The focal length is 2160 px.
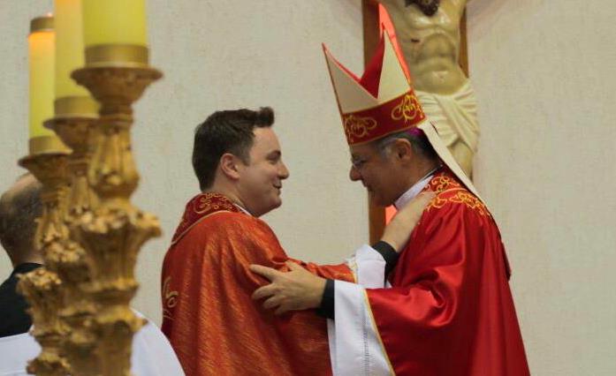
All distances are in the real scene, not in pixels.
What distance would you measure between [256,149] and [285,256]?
42cm

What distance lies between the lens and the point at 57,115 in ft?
11.4

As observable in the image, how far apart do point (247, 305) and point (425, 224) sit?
67 centimetres

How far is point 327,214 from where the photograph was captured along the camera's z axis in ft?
34.9

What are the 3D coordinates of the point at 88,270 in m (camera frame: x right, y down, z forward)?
(-0.33, 0.12, 3.26)

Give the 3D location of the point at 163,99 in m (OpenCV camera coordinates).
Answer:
(-0.67, -0.41, 10.02)

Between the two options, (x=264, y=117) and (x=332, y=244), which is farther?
(x=332, y=244)

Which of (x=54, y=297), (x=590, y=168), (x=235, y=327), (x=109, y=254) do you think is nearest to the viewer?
(x=109, y=254)

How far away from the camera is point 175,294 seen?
6281mm

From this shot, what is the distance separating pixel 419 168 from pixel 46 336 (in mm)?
2975

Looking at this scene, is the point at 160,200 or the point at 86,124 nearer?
the point at 86,124

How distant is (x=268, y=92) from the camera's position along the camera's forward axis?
10475mm

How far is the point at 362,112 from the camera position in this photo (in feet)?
22.4

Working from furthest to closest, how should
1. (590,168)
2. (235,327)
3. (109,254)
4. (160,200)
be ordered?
(590,168) > (160,200) > (235,327) > (109,254)

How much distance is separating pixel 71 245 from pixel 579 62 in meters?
8.45

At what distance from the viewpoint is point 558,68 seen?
11.6 m

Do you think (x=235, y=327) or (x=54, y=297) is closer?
(x=54, y=297)

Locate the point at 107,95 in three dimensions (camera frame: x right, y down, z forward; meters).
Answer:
(-0.29, -0.13, 3.13)

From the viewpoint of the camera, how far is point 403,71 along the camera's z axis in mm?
6937

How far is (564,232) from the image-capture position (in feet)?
37.9

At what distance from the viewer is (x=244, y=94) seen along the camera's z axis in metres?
10.4

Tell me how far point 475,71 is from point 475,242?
5061 mm

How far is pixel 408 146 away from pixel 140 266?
10.6 ft
